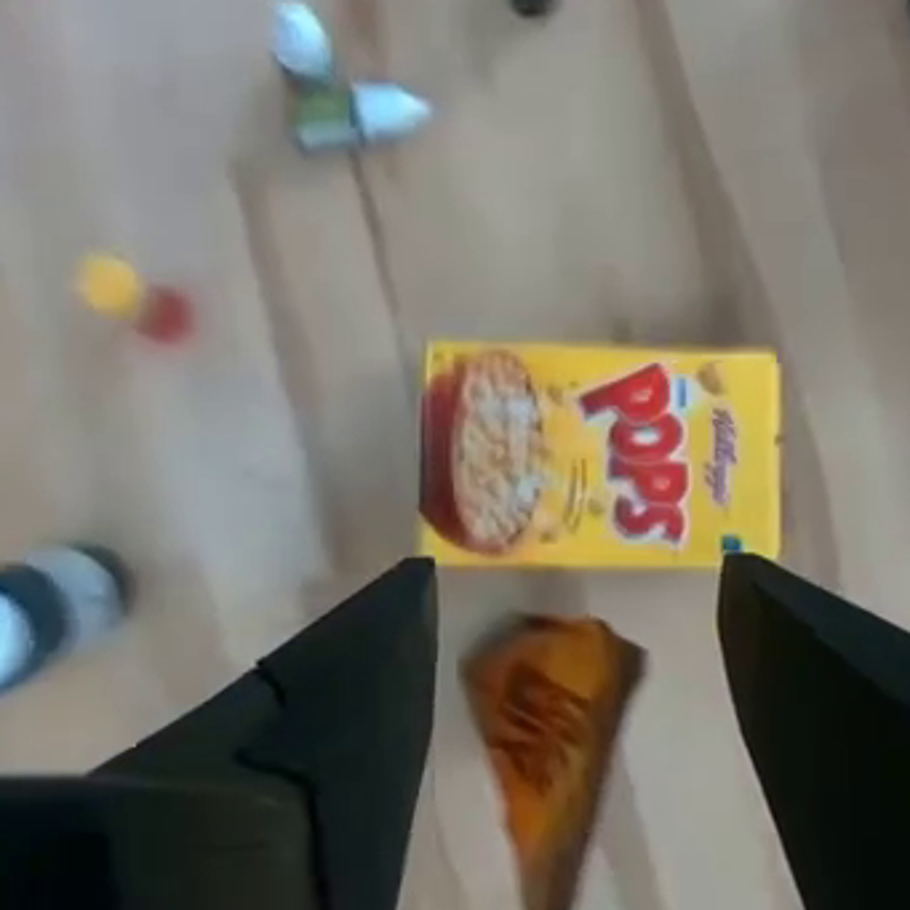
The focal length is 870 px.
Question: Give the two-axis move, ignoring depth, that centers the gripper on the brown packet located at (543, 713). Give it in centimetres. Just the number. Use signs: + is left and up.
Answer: +0.3, -10.5

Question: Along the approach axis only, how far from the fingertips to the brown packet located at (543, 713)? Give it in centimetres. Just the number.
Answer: 11.4

